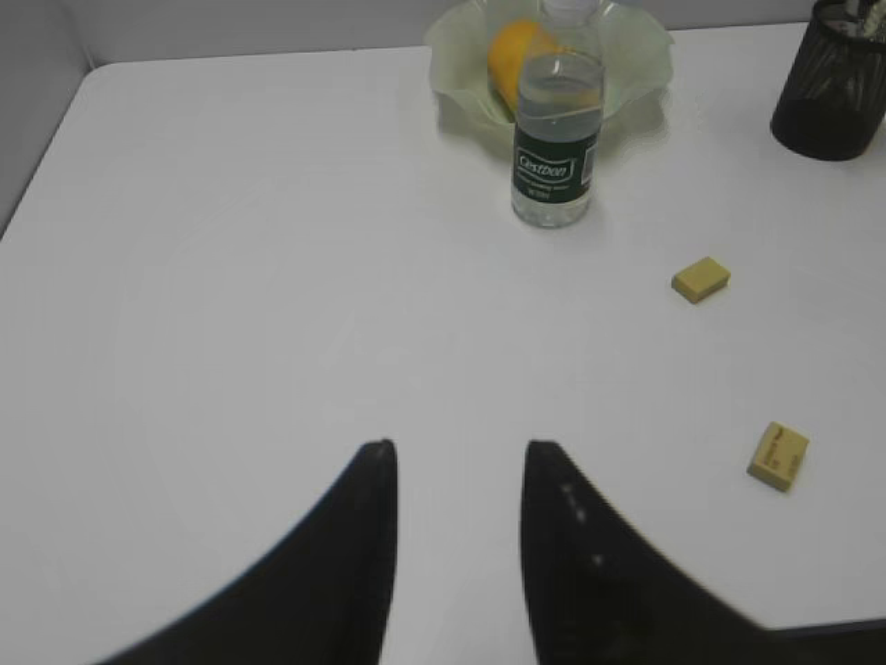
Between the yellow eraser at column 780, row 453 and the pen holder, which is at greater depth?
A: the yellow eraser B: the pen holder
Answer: B: the pen holder
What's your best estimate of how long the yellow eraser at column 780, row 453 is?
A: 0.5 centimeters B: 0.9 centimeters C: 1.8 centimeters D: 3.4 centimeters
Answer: D: 3.4 centimeters
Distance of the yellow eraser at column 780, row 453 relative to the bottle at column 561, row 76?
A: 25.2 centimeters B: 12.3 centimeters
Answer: A: 25.2 centimeters
